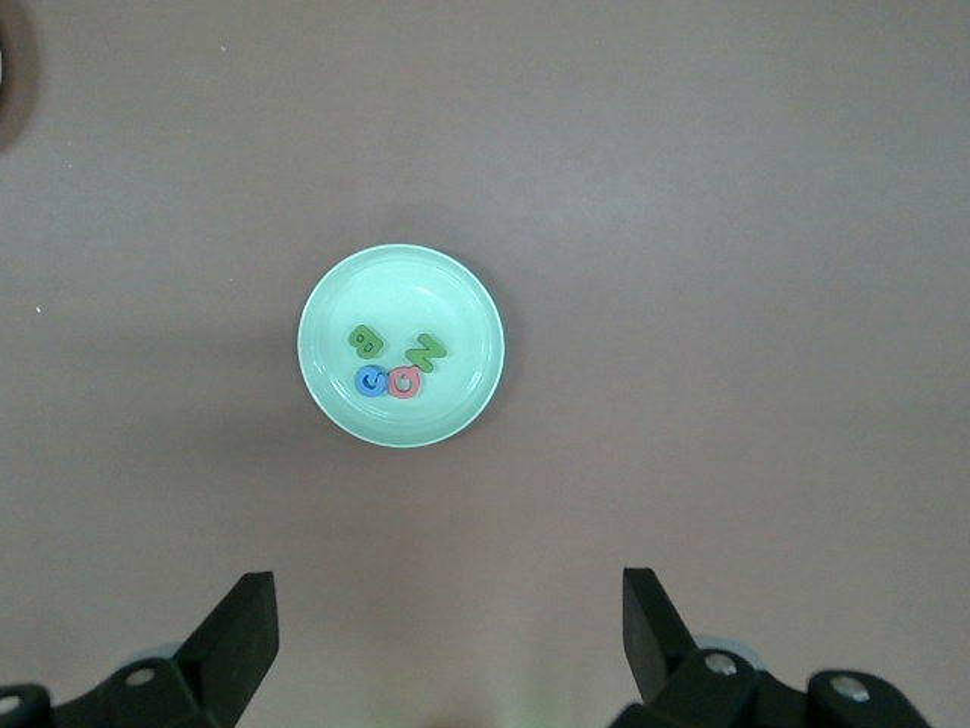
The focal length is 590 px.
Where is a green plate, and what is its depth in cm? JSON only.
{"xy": [399, 340], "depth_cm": 58.2}
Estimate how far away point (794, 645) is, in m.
0.66
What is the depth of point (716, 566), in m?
0.64
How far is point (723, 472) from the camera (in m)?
0.62
